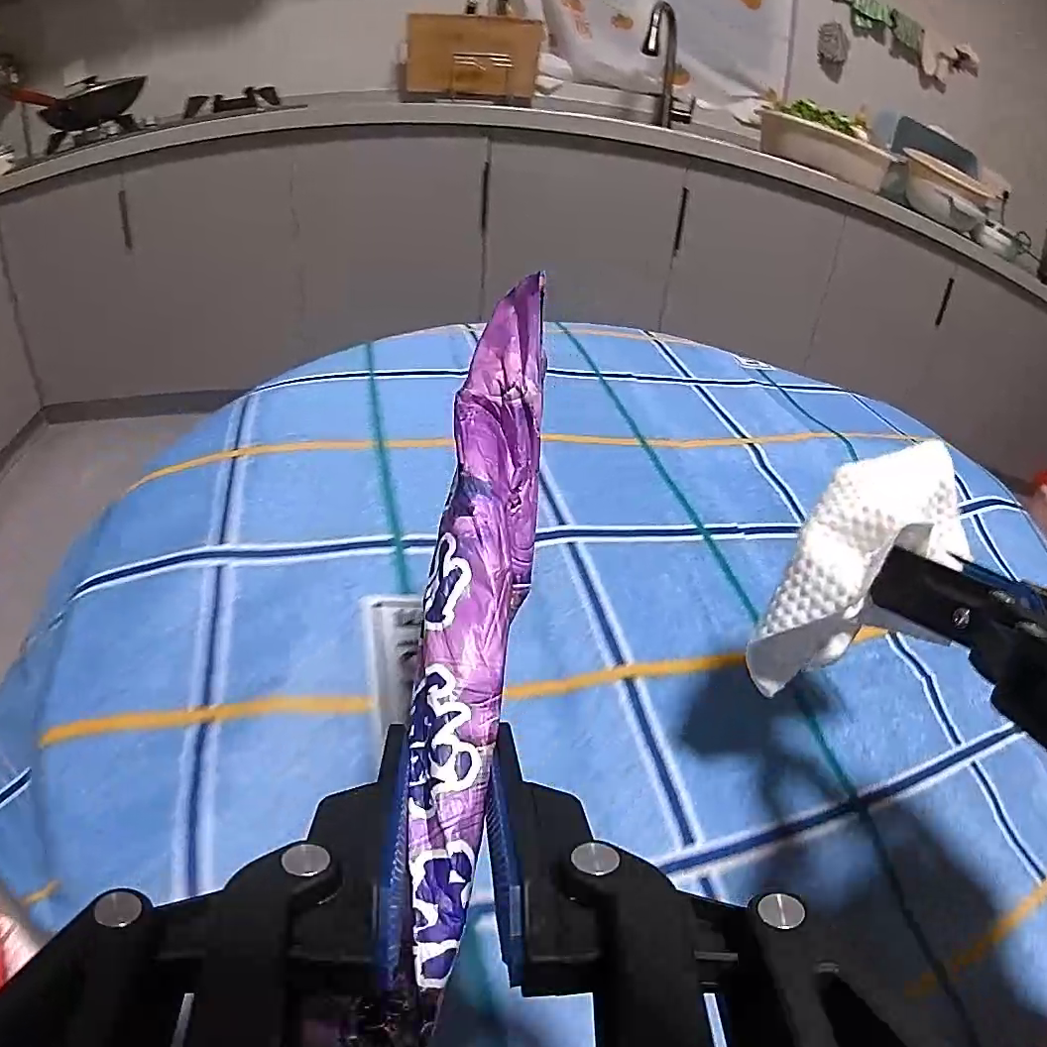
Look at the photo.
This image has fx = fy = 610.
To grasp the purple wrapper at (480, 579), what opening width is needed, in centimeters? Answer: Around 1.6 cm, I'd say.
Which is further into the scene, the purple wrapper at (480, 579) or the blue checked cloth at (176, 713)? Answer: The blue checked cloth is deeper.
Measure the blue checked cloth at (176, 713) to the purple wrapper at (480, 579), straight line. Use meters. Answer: Around 0.136 m, point to point.
